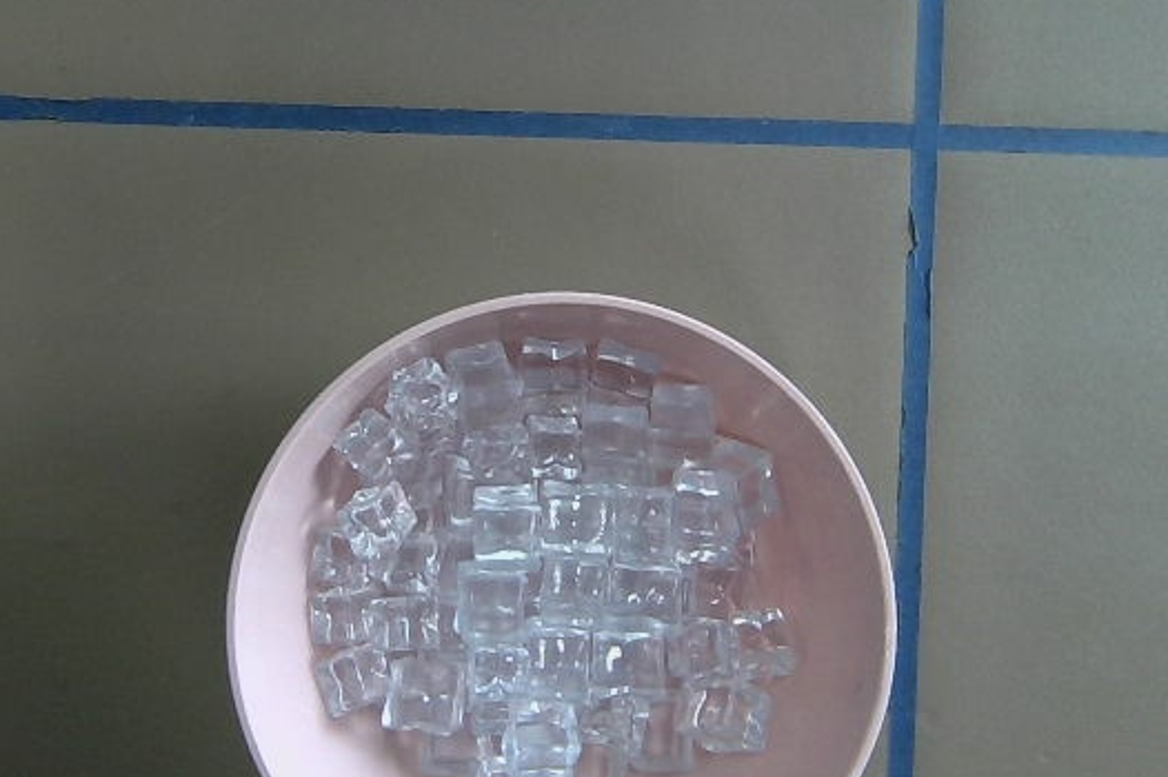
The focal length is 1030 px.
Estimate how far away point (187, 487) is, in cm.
40.7
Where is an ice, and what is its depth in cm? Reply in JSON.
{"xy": [351, 680], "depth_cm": 35.3}
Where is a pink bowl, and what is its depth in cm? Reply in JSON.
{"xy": [827, 573], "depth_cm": 33.7}
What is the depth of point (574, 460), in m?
0.35
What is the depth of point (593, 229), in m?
0.41
